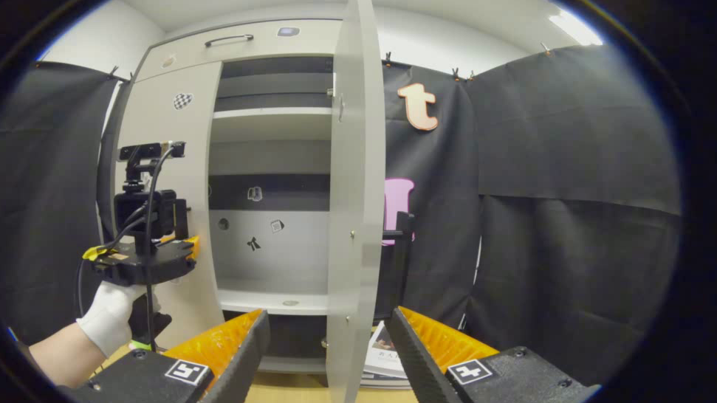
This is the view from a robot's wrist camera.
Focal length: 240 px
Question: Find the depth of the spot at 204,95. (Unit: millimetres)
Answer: 349mm

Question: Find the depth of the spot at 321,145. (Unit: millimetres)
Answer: 691mm

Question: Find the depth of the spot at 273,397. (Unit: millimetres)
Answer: 466mm

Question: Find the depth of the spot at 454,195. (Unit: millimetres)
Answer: 1047mm

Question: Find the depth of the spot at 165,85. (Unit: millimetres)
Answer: 325mm

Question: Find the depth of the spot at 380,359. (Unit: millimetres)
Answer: 518mm

